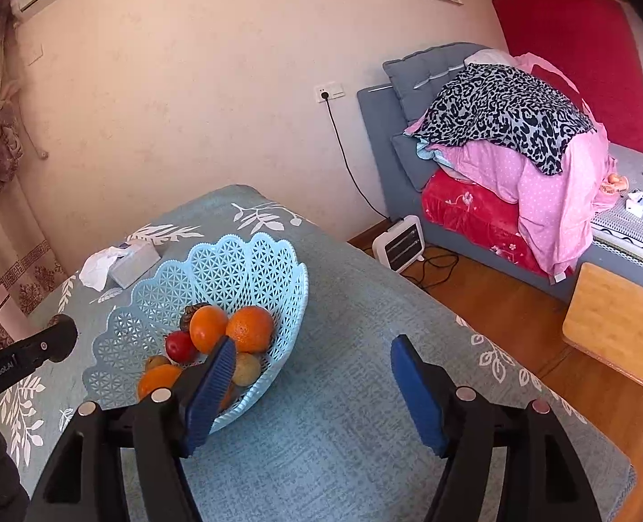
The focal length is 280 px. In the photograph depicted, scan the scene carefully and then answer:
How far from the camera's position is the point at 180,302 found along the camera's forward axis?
26.6 cm

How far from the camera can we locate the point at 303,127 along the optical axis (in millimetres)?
1265

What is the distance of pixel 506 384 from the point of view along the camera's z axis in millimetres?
129

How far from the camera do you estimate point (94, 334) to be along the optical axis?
0.979ft

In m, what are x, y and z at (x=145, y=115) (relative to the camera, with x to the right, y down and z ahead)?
(-0.735, -0.625, 0.877)

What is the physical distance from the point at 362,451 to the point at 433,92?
164.6cm

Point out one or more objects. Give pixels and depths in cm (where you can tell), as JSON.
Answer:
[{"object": "wooden stool", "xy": [619, 321]}, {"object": "basket", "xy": [233, 262], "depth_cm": 26.8}, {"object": "small heater", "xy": [399, 242], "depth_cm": 132.1}]

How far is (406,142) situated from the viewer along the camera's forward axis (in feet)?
4.192

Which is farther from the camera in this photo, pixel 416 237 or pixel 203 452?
pixel 416 237

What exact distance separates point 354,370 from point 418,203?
140.7 centimetres

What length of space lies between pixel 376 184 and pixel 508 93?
3.102 ft

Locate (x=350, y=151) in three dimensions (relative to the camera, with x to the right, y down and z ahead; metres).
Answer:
(0.162, -0.603, 1.442)

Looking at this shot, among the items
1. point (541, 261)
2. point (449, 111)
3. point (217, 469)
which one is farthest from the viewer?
point (449, 111)

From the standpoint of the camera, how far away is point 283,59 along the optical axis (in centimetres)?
108.0

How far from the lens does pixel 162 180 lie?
101.7 centimetres

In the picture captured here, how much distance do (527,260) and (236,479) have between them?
120.5 cm

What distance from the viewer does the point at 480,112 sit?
37.05 inches

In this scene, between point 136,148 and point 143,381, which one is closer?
point 143,381
